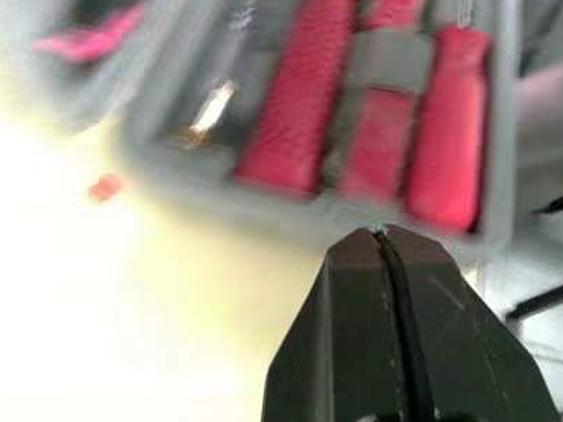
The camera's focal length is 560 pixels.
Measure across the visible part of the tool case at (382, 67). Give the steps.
Real size ≈ 13.3 cm
Edges: (154, 5), (513, 103)
Apparent size = sqrt((513 - 154)^2 + (103 - 5)^2) = 372 px
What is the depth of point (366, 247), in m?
0.084
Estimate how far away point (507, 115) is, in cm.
19.7
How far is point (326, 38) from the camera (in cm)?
19.1
